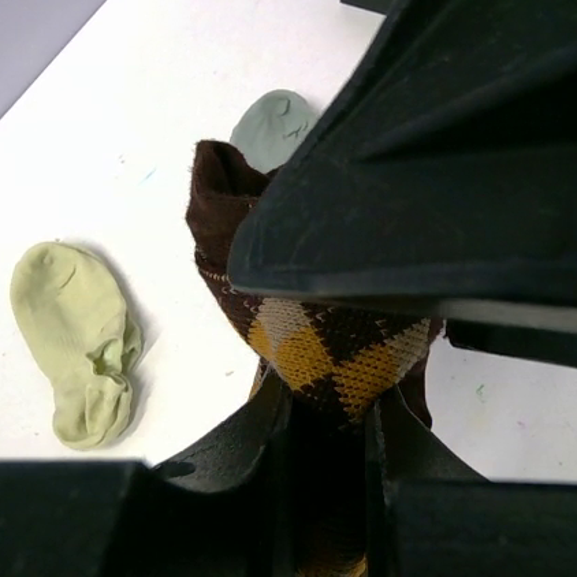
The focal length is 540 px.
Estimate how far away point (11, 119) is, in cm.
47.8
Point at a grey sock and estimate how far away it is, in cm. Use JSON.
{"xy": [275, 125], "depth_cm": 39.4}
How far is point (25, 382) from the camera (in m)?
0.39
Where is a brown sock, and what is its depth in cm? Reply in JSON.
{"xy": [339, 357], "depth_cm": 10.9}
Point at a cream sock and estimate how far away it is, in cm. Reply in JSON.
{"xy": [81, 332], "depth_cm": 38.1}
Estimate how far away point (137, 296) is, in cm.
39.1
